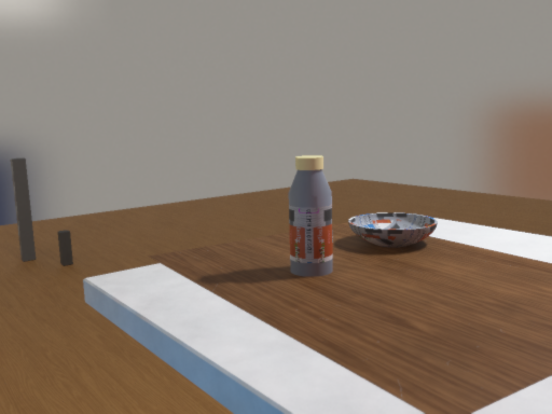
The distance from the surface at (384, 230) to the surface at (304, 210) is 13.9 cm.
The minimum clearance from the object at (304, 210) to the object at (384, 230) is 8.2 cm.
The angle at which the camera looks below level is 10 degrees.
